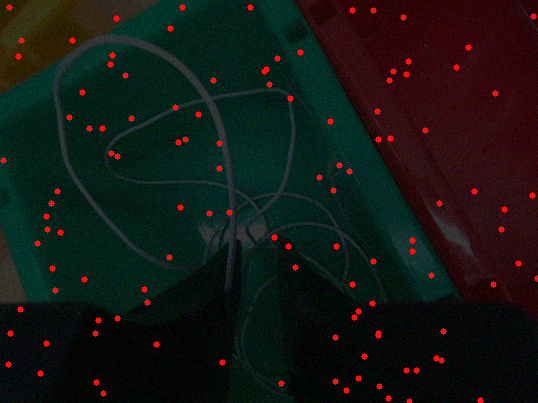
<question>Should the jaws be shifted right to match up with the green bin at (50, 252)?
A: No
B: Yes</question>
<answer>A</answer>
